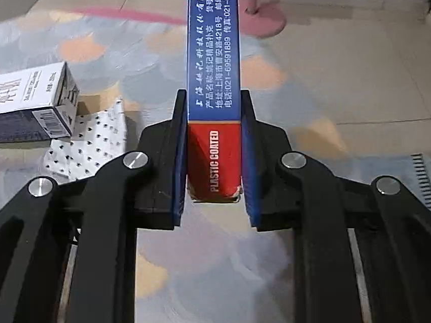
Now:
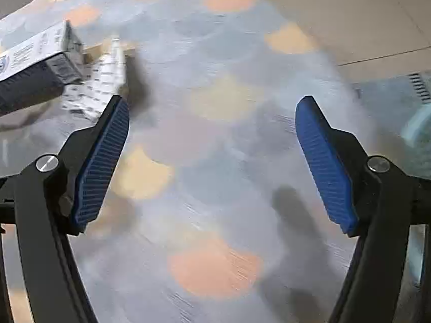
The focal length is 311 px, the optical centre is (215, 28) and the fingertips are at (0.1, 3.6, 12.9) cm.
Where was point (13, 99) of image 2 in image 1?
out of view
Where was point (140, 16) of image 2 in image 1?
[150, 69]
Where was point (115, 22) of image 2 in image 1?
[120, 70]
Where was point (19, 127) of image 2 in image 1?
out of view
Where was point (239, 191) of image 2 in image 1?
[238, 310]
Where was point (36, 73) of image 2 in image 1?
[18, 120]
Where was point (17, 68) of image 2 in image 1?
out of view
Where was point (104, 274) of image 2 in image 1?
out of view
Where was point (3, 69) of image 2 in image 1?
out of view
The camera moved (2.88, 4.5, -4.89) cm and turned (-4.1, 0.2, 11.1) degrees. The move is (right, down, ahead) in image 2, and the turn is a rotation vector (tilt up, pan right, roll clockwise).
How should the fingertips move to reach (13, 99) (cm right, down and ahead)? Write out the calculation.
Same point in image 1: out of view, so can't triangulate
Estimated depth ≈ 27.0 cm
Right of the camera ≈ -21.2 cm
Down from the camera ≈ 7.5 cm
From the fingertips = (right, down, depth) − fingertips = (-21.2, 7.5, 27.0) − (0.1, 3.6, 12.9) = (-21.3, 3.9, 14.1) cm
Would the fingertips close on that exact spot? no
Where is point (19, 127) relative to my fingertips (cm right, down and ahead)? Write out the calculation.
Same point in image 1: out of view, so can't triangulate
Estimated depth ≈ 25.8 cm
Right of the camera ≈ -19.8 cm
Down from the camera ≈ 10.1 cm
From the fingertips = (right, down, depth) − fingertips = (-19.8, 10.1, 25.8) − (0.1, 3.6, 12.9) = (-19.9, 6.5, 12.9) cm
Would the fingertips close on that exact spot? no
